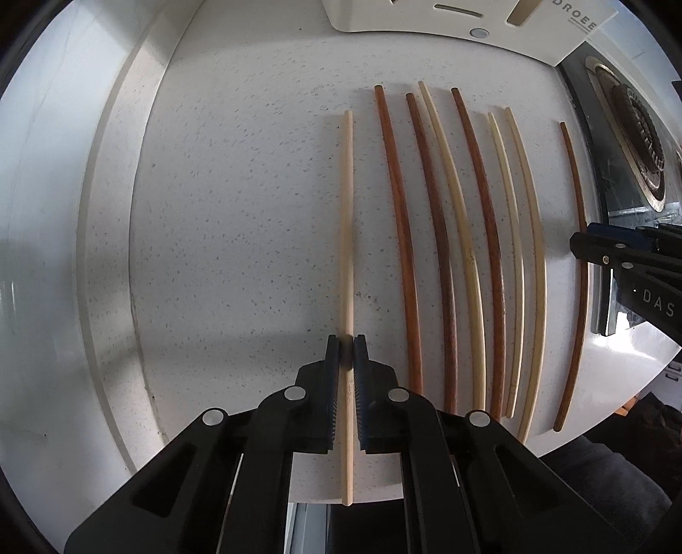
distance between the point at 559,371 and the point at 527,394 (meters) = 0.036
sensor-to-point at 432,184 distance (meters) = 0.122
the point at 509,411 depth value (meters) = 0.127
camera-to-point at 559,371 distance (meters) = 0.134
viewer distance to the point at 347,348 (meters) = 0.124
camera depth of the point at 527,394 (meters) = 0.130
